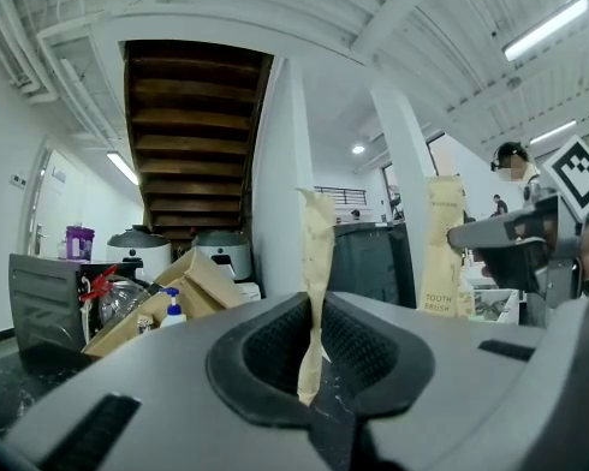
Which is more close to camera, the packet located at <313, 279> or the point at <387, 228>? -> The packet located at <313, 279> is closer.
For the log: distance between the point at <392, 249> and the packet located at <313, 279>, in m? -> My estimate is 1.351 m.
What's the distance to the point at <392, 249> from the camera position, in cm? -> The camera is 124.7 cm from the point at <392, 249>.
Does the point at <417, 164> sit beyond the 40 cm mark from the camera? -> yes
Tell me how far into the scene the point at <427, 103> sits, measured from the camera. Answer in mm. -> The point at <427, 103> sits about 1526 mm away.
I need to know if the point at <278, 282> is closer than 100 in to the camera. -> yes
